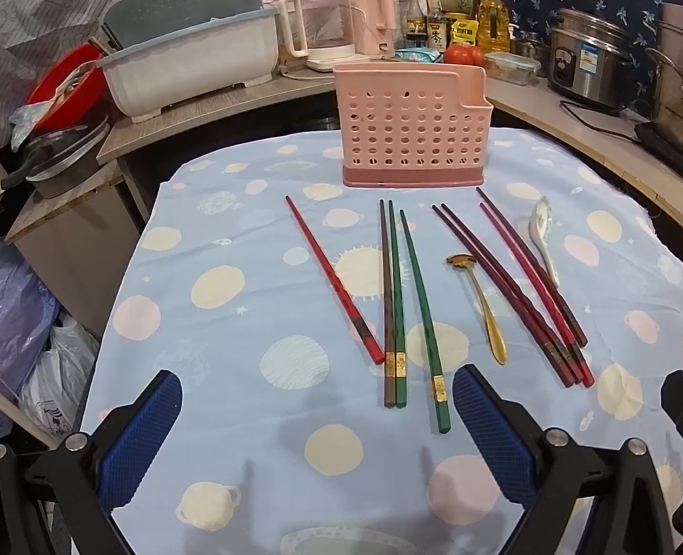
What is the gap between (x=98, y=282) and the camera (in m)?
0.683

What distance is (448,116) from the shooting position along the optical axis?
332 mm

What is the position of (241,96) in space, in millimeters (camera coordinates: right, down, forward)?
(-199, -373, 590)

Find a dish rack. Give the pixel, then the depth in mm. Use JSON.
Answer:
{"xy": [189, 61], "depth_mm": 522}

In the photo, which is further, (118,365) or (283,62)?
(283,62)

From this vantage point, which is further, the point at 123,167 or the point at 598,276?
the point at 123,167

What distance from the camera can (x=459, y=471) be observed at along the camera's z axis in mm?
169

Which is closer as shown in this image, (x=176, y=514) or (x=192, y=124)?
(x=176, y=514)

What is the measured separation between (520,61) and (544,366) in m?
0.836

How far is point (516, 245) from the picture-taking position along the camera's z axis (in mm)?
307

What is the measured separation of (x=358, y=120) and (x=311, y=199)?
108 millimetres

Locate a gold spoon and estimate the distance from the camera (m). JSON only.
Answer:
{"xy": [481, 305], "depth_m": 0.259}

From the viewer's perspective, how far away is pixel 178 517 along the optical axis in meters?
0.148

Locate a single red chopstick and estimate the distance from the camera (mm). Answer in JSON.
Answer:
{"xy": [332, 280], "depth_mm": 283}

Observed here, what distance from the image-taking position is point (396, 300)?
0.265m

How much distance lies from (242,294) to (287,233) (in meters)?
0.090

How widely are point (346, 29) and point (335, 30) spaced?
0.134m

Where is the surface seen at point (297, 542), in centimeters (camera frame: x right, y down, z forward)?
(-2.1, 15.1, 14.4)

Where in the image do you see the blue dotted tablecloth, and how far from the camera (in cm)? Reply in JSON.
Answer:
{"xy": [216, 332], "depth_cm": 25.4}

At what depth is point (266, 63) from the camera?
616 millimetres

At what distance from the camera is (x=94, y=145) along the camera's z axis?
566 millimetres

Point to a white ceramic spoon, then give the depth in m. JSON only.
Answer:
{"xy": [542, 223], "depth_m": 0.324}

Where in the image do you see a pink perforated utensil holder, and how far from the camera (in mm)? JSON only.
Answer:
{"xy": [413, 134], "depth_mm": 349}
